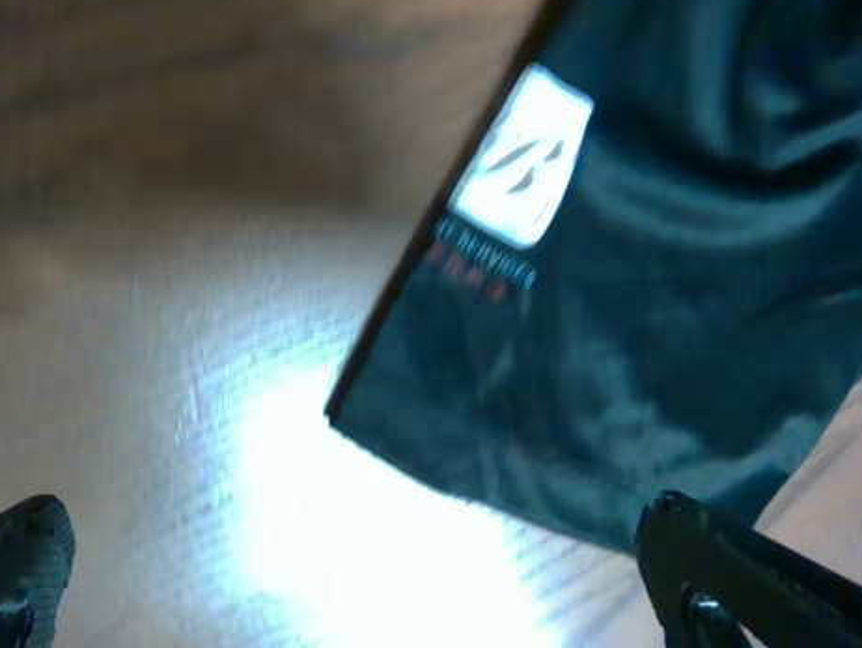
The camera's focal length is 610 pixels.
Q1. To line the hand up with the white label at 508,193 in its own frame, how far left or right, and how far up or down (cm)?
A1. Move 3.9 centimeters right and 3.1 centimeters up.

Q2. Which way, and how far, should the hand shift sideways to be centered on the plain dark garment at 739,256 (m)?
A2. My estimate is 0.115 meters right.

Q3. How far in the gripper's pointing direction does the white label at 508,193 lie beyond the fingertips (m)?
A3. Around 0.082 meters to go.

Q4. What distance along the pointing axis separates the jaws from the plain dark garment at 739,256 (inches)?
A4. Approx. 3.9 inches.

